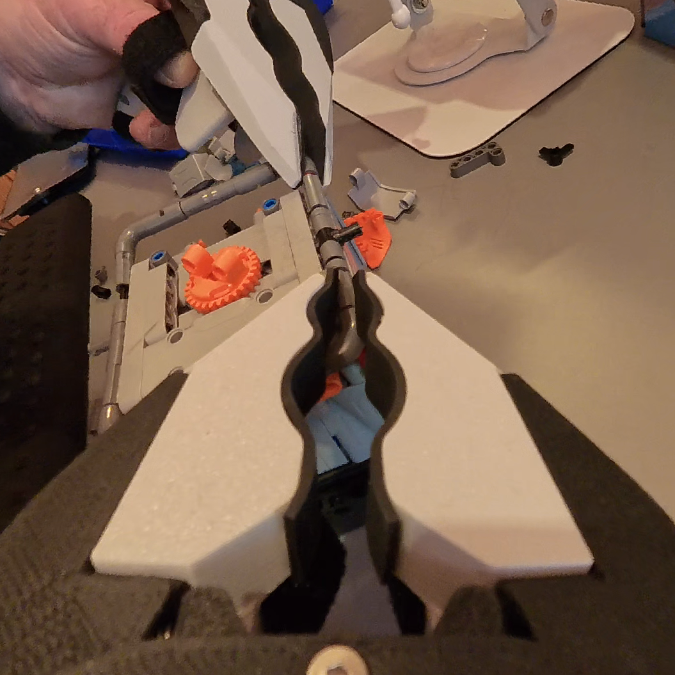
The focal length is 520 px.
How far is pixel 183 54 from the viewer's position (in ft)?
0.669

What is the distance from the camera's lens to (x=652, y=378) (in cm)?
20.1

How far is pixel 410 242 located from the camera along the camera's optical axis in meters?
0.301

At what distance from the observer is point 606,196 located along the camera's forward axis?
0.855 ft

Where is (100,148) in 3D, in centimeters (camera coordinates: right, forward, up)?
(-25.4, 55.3, 20.4)

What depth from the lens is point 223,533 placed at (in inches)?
2.67

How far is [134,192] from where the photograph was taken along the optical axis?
49.5cm

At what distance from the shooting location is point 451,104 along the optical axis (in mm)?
357

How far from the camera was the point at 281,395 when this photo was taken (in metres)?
0.089

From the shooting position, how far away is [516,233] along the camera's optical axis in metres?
0.271

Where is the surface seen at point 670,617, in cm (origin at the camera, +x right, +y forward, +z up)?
(3.8, 5.9, -3.2)

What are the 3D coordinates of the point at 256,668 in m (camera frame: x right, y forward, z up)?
(-0.008, 0.051, -0.032)
